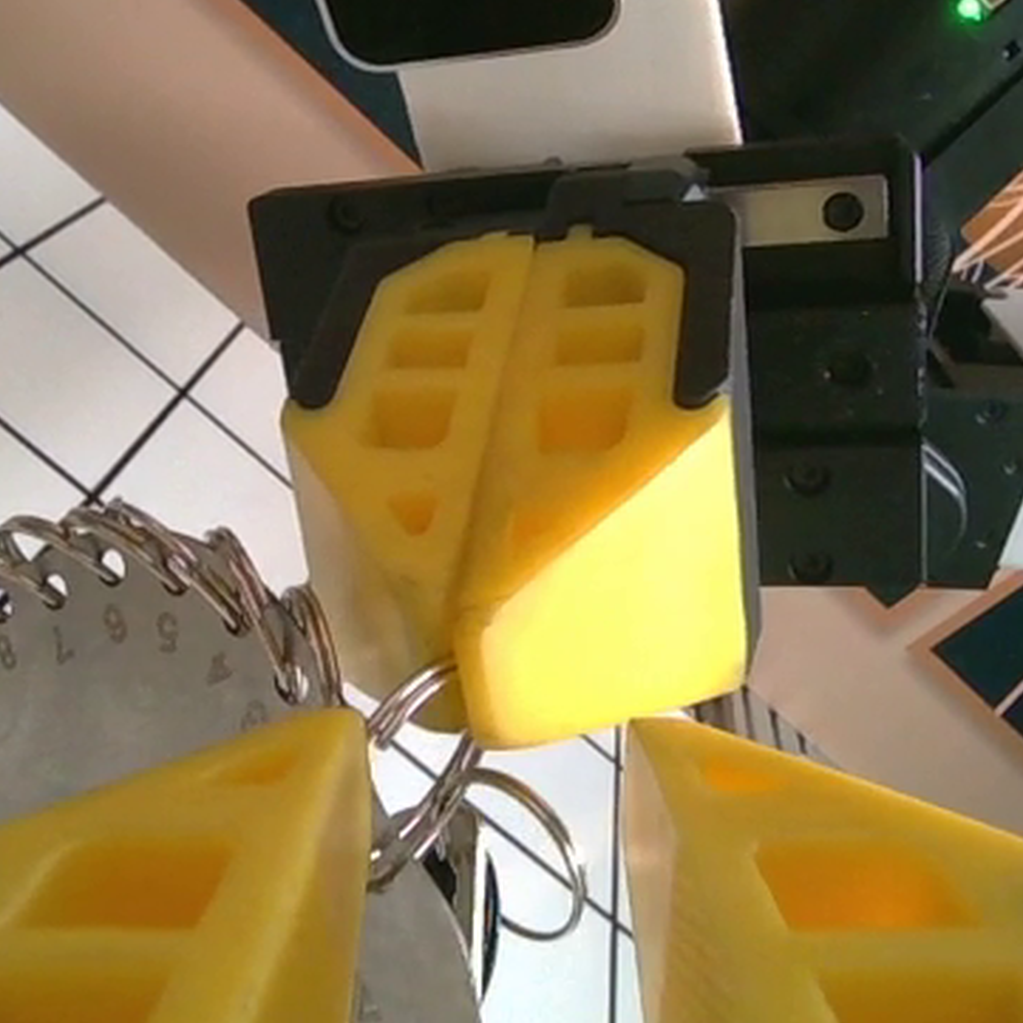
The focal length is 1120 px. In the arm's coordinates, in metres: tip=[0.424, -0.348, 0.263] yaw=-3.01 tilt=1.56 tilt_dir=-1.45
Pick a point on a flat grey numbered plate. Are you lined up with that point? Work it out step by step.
Flat grey numbered plate: at (7, 752)
Where the gripper would land, going straight down: below the picture
Error right in the picture: about -0.024 m
Error up in the picture: about 0.029 m
Picture right, in the arm's axes = (cos(yaw), sin(yaw)) = (cos(-3.01), sin(-3.01)) = (-0.991, -0.131)
Picture up, in the arm's axes = (-sin(yaw), cos(yaw)) = (0.131, -0.991)
Move = error right * picture right + error up * picture up = -0.024 * (-0.991, -0.131) + 0.029 * (0.131, -0.991) = (0.028, -0.026) m
Target = tip + move = (0.424, -0.348) + (0.028, -0.026) = (0.452, -0.374) m
Distance to move = sqrt(0.028^2 + (-0.026)^2) = 0.038 m
Lined up (within 0.02 m)? 0.038 >= 0.02, so no
